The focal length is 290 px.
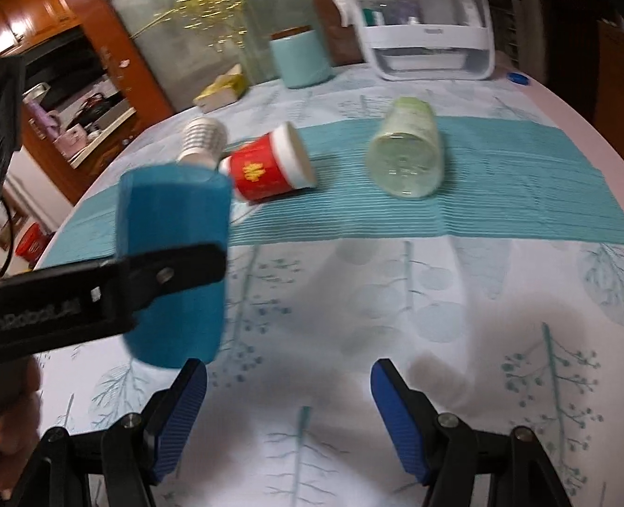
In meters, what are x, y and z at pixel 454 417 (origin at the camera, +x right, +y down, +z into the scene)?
(0.046, 0.049, 0.071)

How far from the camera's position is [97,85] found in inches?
49.92

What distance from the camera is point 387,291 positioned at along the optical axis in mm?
190

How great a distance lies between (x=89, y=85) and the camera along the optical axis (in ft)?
4.76

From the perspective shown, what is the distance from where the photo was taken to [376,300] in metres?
0.19

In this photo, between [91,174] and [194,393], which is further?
[91,174]

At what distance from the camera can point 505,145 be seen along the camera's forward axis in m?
0.27

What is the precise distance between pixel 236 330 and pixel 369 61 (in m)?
0.53

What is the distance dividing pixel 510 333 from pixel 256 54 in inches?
32.34

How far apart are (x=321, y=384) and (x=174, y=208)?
12.7 centimetres

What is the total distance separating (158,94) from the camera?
71.3 cm

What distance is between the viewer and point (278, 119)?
1.443ft

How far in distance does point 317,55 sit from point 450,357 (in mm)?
582

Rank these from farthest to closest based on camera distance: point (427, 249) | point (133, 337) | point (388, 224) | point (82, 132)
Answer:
point (82, 132)
point (388, 224)
point (427, 249)
point (133, 337)

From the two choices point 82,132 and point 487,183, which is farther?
point 82,132

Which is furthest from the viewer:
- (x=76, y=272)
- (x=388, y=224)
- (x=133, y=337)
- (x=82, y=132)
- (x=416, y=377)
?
(x=82, y=132)

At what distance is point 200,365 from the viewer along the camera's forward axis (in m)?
0.10

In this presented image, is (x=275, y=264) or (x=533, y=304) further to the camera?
(x=275, y=264)

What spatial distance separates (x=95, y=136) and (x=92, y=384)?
1.67m

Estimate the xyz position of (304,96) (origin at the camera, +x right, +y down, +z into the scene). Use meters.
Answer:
(-0.008, -0.300, 0.489)

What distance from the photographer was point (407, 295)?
0.18 m

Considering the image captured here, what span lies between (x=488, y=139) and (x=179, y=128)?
25.87 inches

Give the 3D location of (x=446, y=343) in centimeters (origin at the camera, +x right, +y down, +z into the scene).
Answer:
(8.3, 5.2, 15.5)
